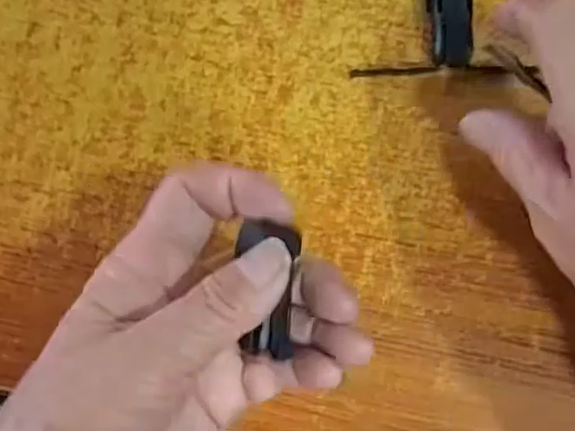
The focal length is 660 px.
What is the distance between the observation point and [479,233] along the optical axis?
285 millimetres

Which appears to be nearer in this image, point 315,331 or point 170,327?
point 170,327

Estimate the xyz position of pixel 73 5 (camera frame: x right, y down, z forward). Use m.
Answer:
(-0.091, -0.089, 0.308)

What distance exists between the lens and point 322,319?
0.23 metres

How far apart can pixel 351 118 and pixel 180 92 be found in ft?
0.24

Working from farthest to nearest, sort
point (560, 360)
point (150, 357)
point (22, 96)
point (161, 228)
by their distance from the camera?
point (22, 96) > point (560, 360) > point (161, 228) > point (150, 357)

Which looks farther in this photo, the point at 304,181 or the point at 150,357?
the point at 304,181

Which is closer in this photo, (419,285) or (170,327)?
(170,327)

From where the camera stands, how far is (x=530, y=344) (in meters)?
0.28

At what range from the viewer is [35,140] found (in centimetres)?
30.0

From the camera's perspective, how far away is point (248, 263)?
0.21m

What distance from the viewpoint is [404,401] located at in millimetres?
276

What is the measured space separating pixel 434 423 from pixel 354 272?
0.07 meters

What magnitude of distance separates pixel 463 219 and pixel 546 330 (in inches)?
2.37

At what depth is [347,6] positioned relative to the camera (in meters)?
0.30

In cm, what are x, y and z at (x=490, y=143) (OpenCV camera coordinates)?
(7.6, -2.6, 24.7)

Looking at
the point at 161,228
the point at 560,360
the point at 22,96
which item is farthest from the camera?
the point at 22,96

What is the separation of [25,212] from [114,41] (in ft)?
0.27

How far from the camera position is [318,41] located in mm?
299

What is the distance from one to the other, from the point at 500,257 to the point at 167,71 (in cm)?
16.5

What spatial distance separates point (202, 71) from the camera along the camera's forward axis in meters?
0.30

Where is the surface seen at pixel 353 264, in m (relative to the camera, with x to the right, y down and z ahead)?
(0.029, 0.022, 0.286)

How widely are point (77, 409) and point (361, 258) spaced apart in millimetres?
140
